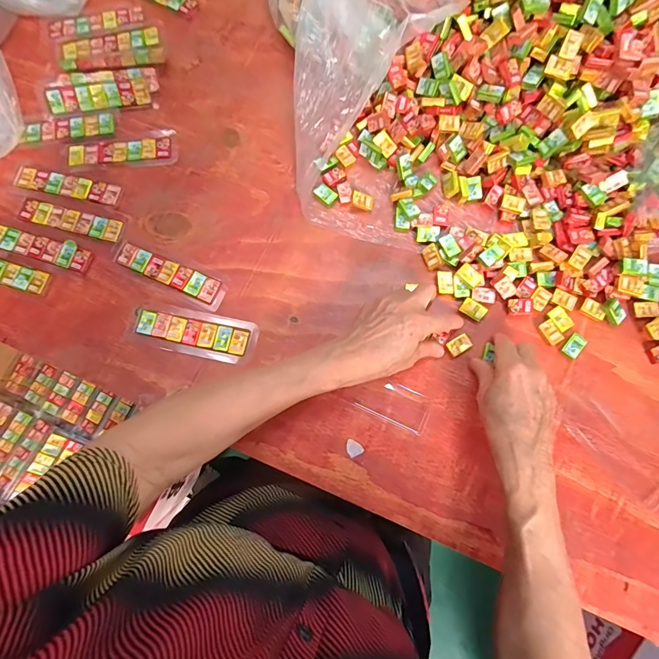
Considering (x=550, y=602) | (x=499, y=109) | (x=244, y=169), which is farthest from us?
(x=244, y=169)

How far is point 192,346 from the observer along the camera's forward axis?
0.41 meters

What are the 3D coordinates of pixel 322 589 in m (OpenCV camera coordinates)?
(-0.006, 0.210, 0.305)

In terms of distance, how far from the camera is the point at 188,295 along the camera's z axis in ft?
1.39

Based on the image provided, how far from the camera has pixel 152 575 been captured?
0.25m

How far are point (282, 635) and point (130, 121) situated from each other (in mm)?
550

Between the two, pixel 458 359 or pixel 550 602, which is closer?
pixel 550 602

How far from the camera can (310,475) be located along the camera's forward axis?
15.23 inches

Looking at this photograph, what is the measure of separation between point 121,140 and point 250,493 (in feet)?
1.46

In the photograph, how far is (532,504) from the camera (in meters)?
0.30

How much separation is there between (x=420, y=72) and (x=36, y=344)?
1.709 feet

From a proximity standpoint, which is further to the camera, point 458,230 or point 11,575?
point 458,230

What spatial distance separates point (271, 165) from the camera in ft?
1.52

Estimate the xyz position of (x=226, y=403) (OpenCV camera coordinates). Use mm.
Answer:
(-86, 63, 322)

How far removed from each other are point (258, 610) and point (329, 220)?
37.2 centimetres

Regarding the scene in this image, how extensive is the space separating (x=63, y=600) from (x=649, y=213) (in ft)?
1.99

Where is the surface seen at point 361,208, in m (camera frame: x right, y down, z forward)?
(0.036, -0.138, 0.438)

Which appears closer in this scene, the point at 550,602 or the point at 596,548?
the point at 550,602

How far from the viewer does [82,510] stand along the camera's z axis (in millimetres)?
235

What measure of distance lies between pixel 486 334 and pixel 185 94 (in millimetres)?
466

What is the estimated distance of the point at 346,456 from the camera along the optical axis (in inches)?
15.22

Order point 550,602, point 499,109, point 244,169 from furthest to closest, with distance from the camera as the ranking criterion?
point 244,169
point 499,109
point 550,602

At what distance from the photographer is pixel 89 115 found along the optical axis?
476 millimetres
